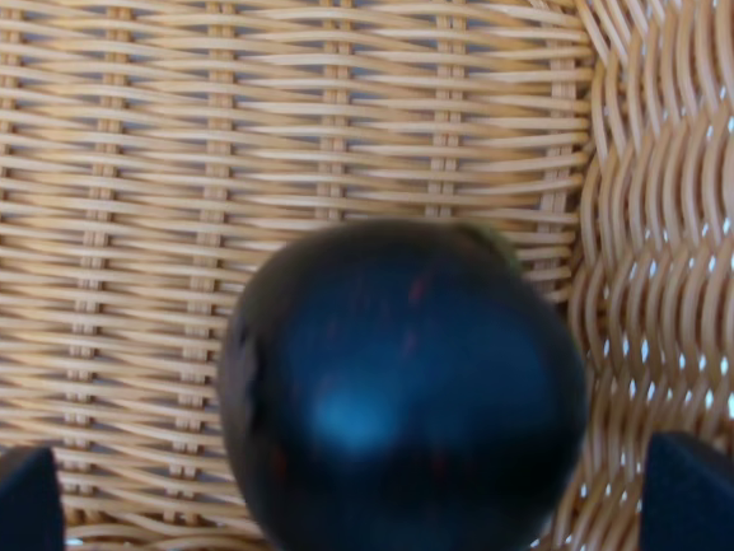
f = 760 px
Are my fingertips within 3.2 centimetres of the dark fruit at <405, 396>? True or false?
True
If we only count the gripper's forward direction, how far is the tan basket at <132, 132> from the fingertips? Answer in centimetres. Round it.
Depth-wise, along the approach, the tan basket at <132, 132> lies in front of the fingers by 8 centimetres.
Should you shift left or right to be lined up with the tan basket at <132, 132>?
With the gripper as reference, the tan basket at <132, 132> sits to the left.
